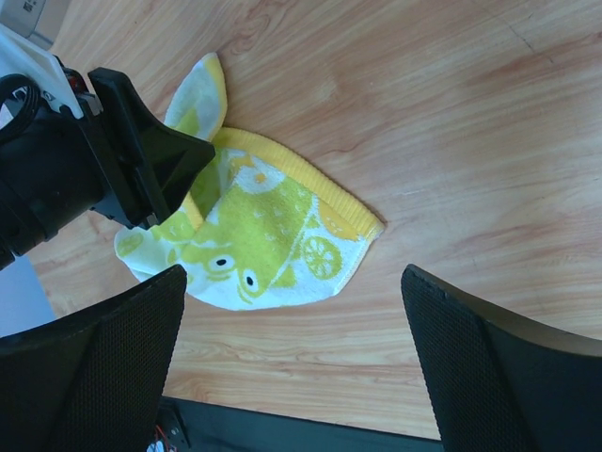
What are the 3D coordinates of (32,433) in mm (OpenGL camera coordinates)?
(-48, -38, -65)

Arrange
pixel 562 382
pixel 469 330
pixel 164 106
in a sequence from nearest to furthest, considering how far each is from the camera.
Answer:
1. pixel 562 382
2. pixel 469 330
3. pixel 164 106

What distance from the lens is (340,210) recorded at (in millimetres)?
279

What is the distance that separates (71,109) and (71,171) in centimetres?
3.3

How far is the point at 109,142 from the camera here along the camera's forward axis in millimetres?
202

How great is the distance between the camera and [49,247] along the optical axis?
64.9 cm

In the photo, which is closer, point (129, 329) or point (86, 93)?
point (129, 329)

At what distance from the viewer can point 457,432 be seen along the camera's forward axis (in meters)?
0.098

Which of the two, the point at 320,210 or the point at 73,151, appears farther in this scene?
the point at 320,210

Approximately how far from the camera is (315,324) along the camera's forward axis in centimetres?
33.7

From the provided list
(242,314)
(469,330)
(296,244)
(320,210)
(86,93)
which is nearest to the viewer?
(469,330)

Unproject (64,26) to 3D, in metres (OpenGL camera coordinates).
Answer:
(-0.272, 0.231, -0.421)

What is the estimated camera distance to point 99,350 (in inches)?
3.24

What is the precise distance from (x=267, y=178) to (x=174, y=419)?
0.440 metres

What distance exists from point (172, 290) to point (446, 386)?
95mm

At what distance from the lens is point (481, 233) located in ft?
0.758

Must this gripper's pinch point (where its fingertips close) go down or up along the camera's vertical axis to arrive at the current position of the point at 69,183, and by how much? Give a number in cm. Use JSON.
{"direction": "up", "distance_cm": 4.3}

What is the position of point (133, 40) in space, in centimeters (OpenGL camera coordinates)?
(-16.5, 18.4, -36.2)

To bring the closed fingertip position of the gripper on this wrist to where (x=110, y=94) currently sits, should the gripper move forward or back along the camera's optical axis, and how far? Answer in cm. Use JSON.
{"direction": "forward", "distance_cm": 4.4}

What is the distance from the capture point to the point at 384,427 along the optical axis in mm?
327

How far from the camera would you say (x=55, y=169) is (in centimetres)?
19.0

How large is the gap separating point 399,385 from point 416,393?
0.014m

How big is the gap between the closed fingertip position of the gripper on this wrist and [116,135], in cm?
14.0

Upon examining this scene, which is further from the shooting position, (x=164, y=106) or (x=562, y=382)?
(x=164, y=106)

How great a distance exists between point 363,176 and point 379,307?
106mm

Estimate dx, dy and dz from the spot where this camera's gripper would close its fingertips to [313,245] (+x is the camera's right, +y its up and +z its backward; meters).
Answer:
(0.015, 0.003, -0.157)

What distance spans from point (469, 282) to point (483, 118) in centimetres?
10.7
